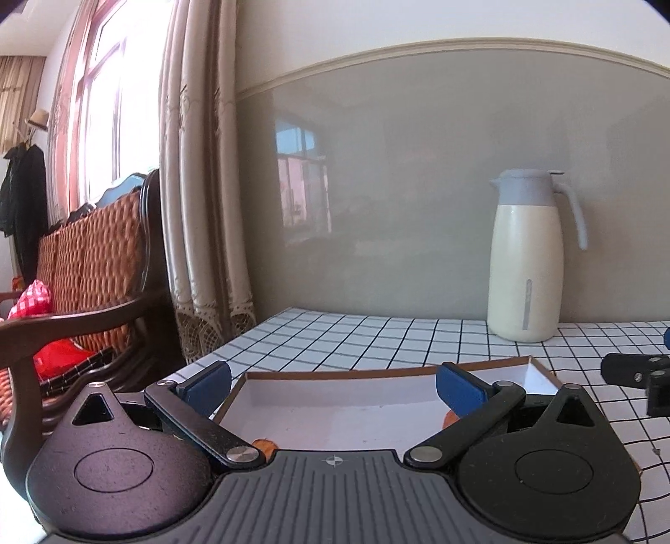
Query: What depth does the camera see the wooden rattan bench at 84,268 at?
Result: 89.1 cm
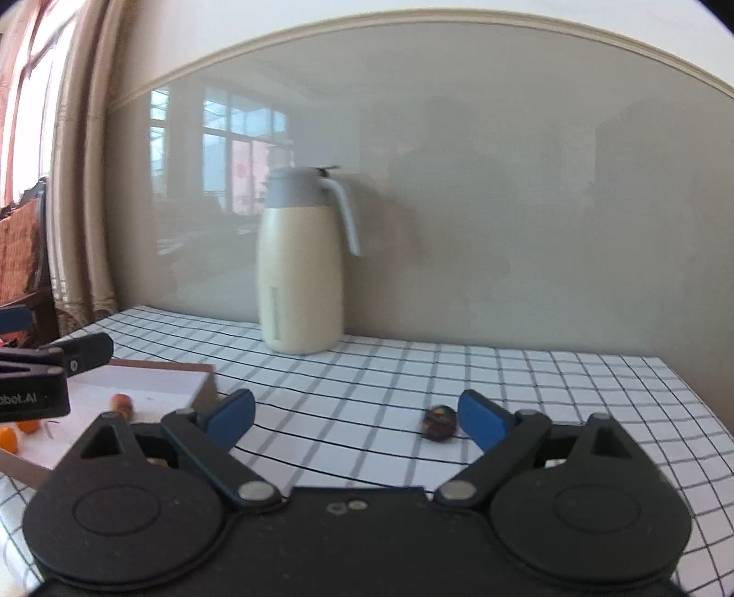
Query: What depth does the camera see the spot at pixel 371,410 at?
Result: 37.5 cm
